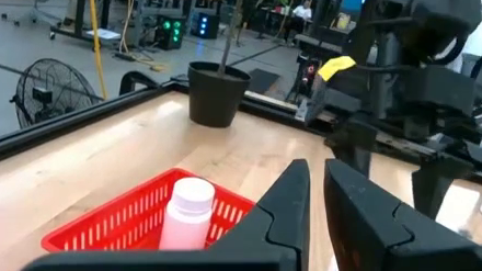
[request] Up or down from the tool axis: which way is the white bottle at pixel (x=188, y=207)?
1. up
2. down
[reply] 2
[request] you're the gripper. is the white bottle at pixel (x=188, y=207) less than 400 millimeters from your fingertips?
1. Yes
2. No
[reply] 1
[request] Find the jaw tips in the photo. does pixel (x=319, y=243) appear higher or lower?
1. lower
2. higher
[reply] 1
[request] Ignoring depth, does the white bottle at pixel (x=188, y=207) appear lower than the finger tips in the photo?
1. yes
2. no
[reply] 1
